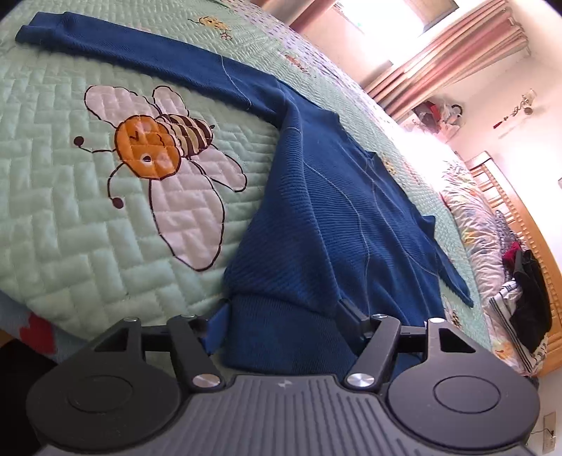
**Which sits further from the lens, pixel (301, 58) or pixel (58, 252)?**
pixel (301, 58)

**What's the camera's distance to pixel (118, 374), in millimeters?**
54

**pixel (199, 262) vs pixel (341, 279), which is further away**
pixel (341, 279)

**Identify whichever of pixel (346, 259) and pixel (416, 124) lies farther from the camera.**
pixel (416, 124)

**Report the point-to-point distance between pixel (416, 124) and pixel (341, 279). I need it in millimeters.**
2504

